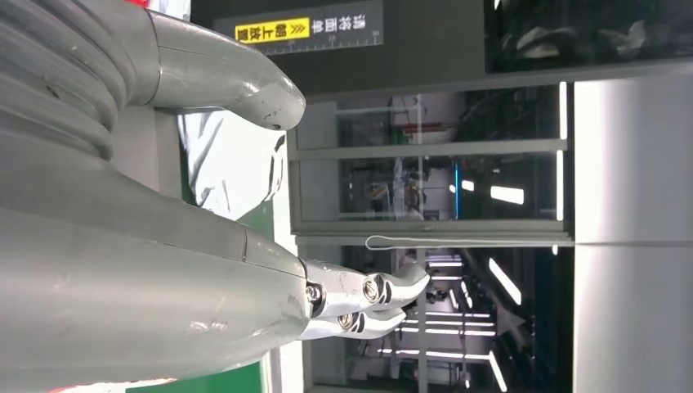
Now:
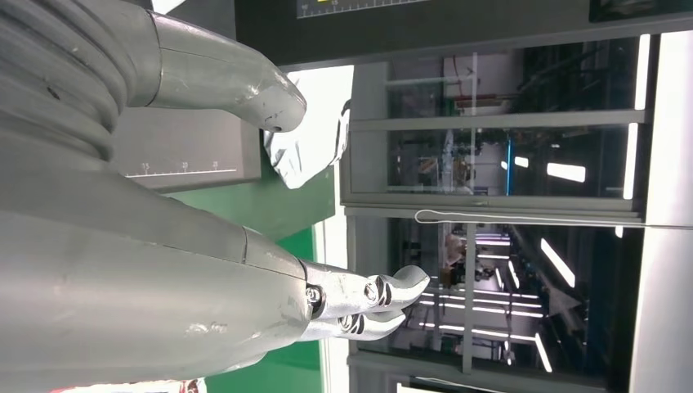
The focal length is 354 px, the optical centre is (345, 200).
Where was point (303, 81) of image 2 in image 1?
[229, 119]
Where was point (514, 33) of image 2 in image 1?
[422, 80]
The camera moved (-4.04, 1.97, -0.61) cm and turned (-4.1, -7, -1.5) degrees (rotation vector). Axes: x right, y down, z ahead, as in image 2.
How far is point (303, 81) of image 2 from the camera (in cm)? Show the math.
Same point in image 1: (229, 119)
Lens distortion: small
Without the rotation = (229, 119) rotated by (4.1, 7, 1.5) degrees = (276, 92)
Disparity in x = 276 - 303 = -27 px
Pixels from centre = 276 - 345 = -69 px
Depth = (focal length * move right - pixels from centre * move ahead) / disparity = (354 * (-4.04) - (-69) * (-0.61)) / (-27) = (-1430.16 - 42.09) / (-27) = -1472.25 / (-27) = 54.5 cm
